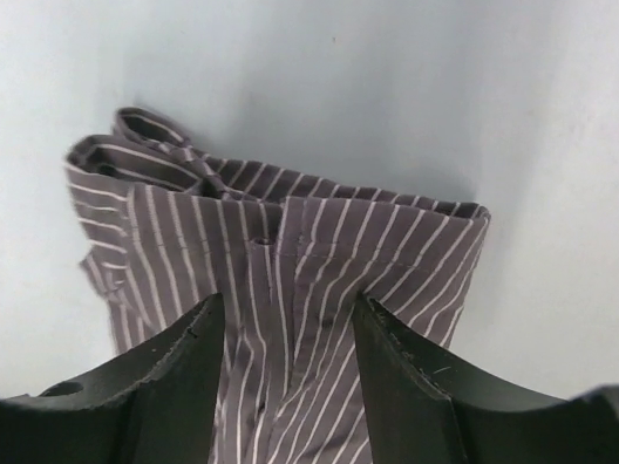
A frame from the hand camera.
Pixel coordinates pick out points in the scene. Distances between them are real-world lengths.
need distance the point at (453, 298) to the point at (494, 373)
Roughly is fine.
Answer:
4 centimeters
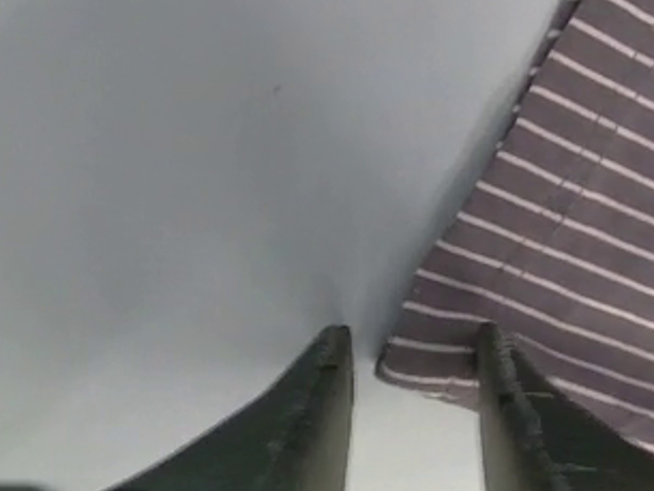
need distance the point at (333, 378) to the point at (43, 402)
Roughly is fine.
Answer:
6 centimeters
